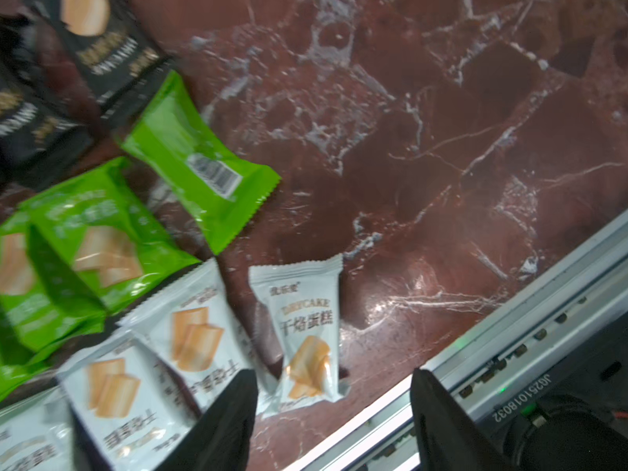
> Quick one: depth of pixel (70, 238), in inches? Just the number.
5.5
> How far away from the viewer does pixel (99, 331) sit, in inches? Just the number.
6.4
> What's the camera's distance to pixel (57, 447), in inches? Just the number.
6.3
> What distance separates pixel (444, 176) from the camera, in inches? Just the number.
6.5
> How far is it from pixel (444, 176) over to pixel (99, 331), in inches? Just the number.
8.8
